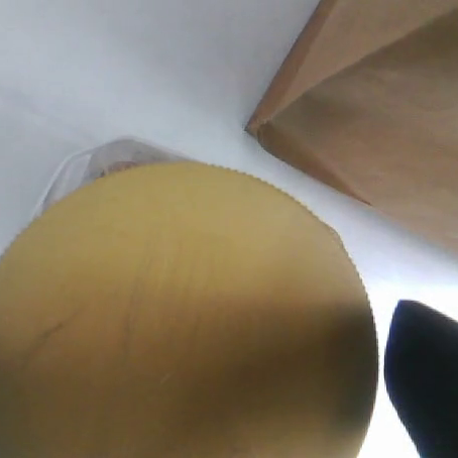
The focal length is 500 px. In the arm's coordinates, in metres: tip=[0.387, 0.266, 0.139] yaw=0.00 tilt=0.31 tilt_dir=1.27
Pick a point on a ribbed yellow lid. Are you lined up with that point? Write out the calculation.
Ribbed yellow lid: at (172, 334)
Where the gripper would land: (182, 361)
Offset right in the image ≈ -0.003 m
Offset up in the image ≈ 0.008 m
Image right, in the arm's axes = (cos(yaw), sin(yaw)) = (cos(0.00), sin(0.00)) = (1.000, 0.000)
Image up, in the arm's axes = (-sin(yaw), cos(yaw)) = (0.000, 1.000)
Move = offset right × image right + offset up × image up = -0.003 × (1.000, 0.000) + 0.008 × (0.000, 1.000) = (-0.003, 0.008) m
New position = tip + move = (0.387, 0.266) + (-0.003, 0.008) = (0.384, 0.274) m
Length of the move = √((-0.003)² + 0.008²) = 0.009 m
Lined up (within 0.02 m)? 0.009 < 0.02, so yes
